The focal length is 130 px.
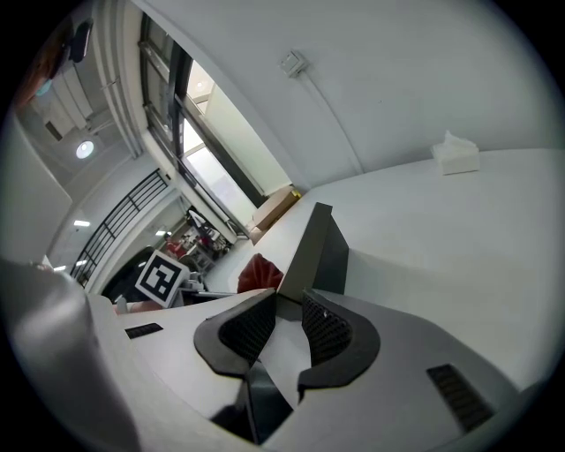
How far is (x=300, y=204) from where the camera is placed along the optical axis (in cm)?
61.8

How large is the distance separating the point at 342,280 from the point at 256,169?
1.456 meters

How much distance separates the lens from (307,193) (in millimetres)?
686

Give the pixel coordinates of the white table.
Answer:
(458, 230)

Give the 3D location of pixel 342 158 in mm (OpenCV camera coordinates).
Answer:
(237, -268, 498)

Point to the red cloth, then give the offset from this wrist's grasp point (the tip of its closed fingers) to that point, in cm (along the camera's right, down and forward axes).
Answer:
(260, 272), offset (-3.3, 2.6, 9.4)

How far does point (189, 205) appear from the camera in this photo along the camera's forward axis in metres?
3.416

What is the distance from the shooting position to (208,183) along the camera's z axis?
2595 mm

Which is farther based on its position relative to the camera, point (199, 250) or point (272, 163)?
point (199, 250)

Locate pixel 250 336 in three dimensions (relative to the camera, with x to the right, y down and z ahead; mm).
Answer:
(-24, 75, 70)

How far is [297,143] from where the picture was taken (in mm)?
567

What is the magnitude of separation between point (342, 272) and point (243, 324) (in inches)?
6.82

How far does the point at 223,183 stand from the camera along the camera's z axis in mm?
2755

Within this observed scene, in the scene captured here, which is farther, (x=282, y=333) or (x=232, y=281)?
(x=232, y=281)

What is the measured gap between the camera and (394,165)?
0.382 m

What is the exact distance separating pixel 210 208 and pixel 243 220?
41.09 inches

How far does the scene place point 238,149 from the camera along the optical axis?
1325 mm

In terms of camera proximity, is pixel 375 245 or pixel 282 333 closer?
pixel 282 333

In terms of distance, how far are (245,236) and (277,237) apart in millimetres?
2713
